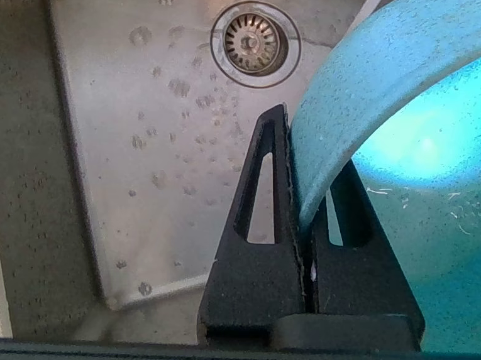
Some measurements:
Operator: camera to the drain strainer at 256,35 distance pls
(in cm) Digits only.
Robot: 53.6
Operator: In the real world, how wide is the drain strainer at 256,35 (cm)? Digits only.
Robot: 11.6
